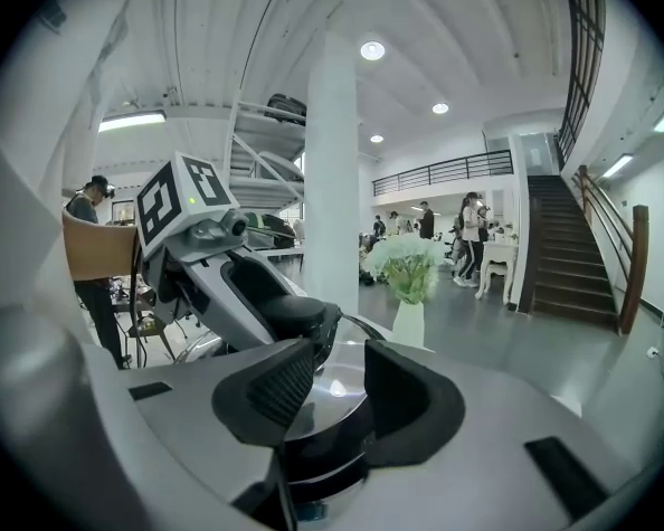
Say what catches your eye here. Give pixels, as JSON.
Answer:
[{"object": "lid", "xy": [338, 382]}]

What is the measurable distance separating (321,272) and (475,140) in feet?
24.189

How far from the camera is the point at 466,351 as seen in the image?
1.086 m

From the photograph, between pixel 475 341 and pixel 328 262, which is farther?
pixel 475 341

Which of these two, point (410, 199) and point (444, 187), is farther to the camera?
point (410, 199)

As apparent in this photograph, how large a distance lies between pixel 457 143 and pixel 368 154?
4.023 metres

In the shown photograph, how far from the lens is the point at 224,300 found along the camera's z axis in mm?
112

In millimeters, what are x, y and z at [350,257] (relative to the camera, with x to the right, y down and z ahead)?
(106, -45, 968)

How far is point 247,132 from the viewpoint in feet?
3.031

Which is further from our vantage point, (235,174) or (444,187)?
(444,187)

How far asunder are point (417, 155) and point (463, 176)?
2.104 metres

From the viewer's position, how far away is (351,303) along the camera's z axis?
1.028m

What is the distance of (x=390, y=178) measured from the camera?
22.381 ft

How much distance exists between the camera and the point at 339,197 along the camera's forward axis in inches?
34.71

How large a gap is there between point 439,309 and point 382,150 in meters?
7.835

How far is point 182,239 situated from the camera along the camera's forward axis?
0.111 meters

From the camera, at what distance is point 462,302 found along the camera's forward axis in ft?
6.237

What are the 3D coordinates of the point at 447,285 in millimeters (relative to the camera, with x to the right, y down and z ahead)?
(1998, 367, 2574)
